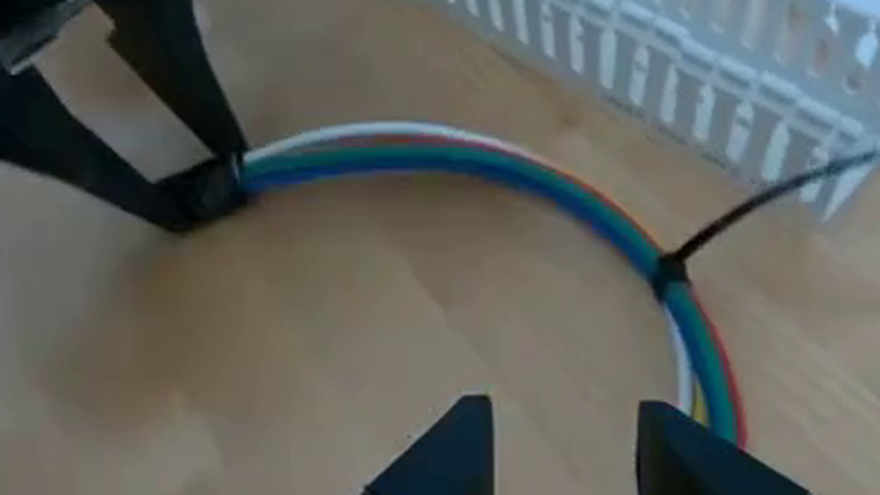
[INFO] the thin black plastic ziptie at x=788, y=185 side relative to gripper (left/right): Right.
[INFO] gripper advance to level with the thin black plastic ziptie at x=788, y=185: 0.15 m.
